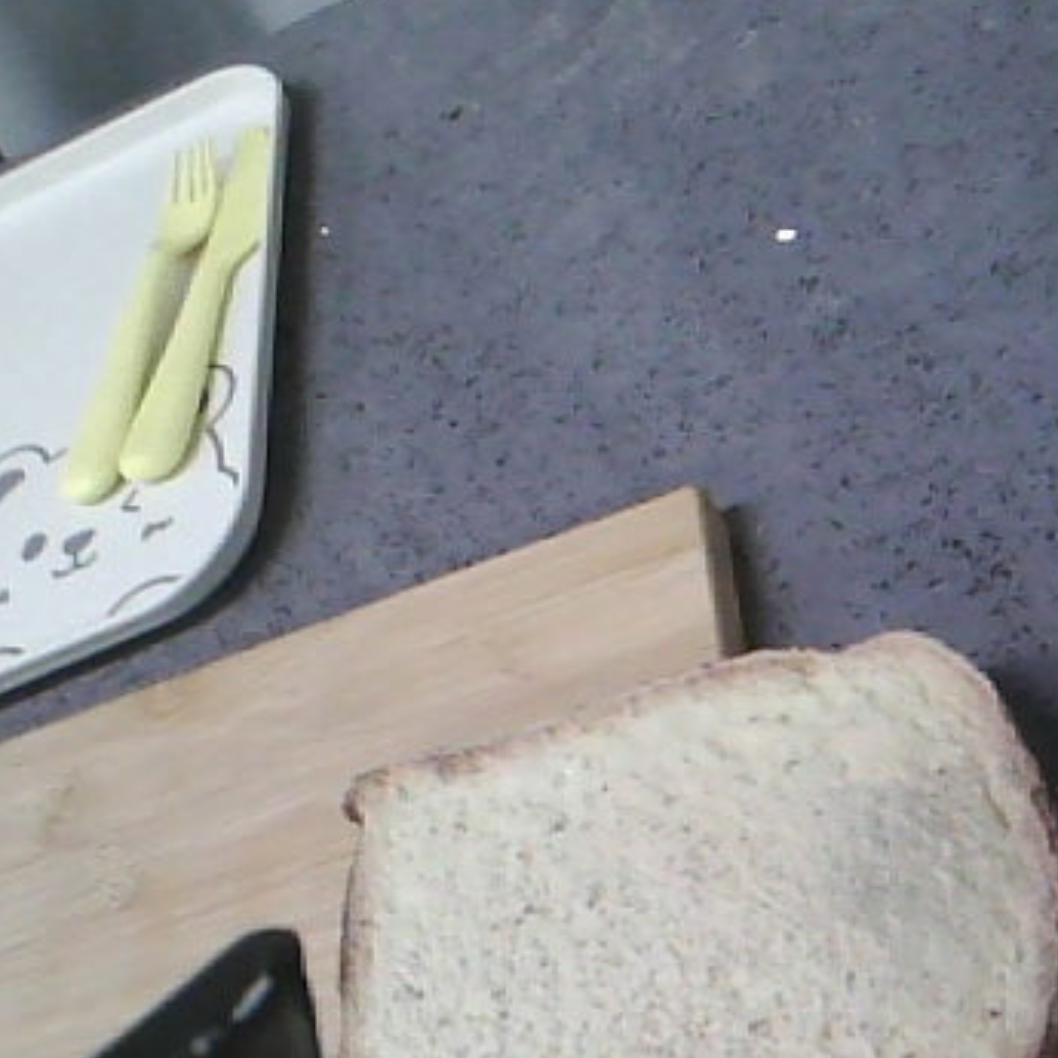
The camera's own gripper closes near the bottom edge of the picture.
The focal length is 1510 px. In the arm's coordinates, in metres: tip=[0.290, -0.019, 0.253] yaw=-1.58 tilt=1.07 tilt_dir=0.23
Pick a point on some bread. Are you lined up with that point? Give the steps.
Bread: at (706, 958)
Spot straight below the gripper: below the image
Gap right in the image ≈ -0.064 m
Gap up in the image ≈ 0.065 m
Image right, in the arm's axes = (cos(yaw), sin(yaw)) = (cos(-1.58), sin(-1.58)) = (-0.009, -1.000)
Image up, in the arm's axes = (-sin(yaw), cos(yaw)) = (1.000, -0.009)
Move = gap right × image right + gap up × image up = -0.064 × (-0.009, -1.000) + 0.065 × (1.000, -0.009) = (0.066, 0.063) m
New position = tip + move = (0.290, -0.019) + (0.066, 0.063) = (0.356, 0.044) m
Length of the move = √(0.066² + 0.063²) = 0.091 m
Lined up (within 0.02 m)? 0.091 ≥ 0.02, so no
